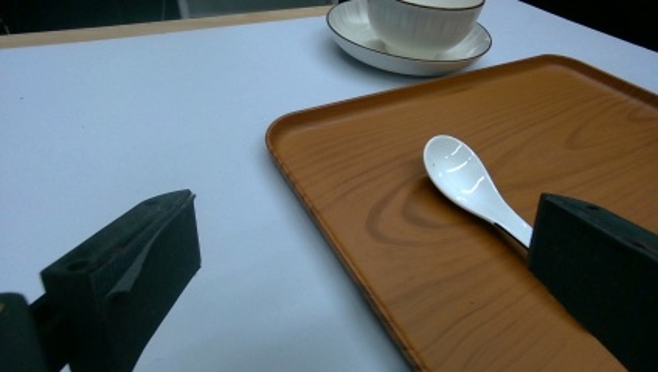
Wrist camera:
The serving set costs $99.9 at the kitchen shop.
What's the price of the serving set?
$99.9
what is distance of the bowl at (422, 24) to the camera
Report lengths in cm. Format: JSON
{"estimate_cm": 30}
Give me the depth of the spot at pixel (380, 244). Report lengths in cm. Format: JSON
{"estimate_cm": 19}
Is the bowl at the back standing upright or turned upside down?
Standing upright
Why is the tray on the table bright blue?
The tray isn't blue; it's brown with a wood-grain look.
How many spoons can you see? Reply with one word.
One
